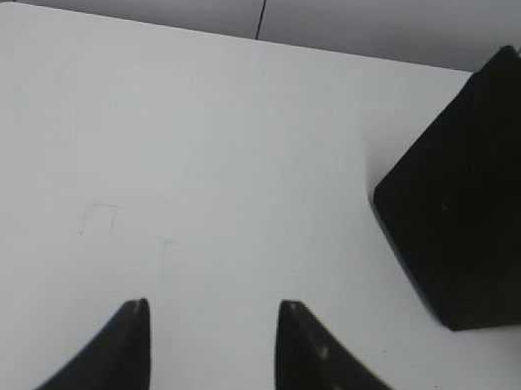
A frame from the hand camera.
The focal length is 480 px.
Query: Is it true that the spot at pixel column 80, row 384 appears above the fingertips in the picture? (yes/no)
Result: No.
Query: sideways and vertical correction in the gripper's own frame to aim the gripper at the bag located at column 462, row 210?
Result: 7.7in to the right; 2.6in down.
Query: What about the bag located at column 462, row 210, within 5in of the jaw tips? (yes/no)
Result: No.
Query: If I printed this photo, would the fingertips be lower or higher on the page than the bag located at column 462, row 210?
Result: Lower.
